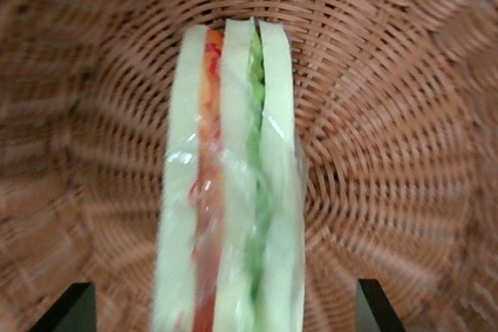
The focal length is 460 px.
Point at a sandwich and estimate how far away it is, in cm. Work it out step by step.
Position in the image: (230, 256)
Endpoints: (162, 198), (301, 207)
Span in pixels = sqrt((301 - 162)^2 + (207 - 198)^2) = 139 px
Real span: about 4.9 cm
Depth = focal length * real span / span in pixels = 460 * 4.9 / 139 = 16.2 cm
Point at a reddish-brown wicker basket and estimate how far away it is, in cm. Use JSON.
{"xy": [451, 119], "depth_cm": 22.1}
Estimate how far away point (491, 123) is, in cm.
21.4
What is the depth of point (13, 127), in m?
0.21
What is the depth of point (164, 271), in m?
0.15
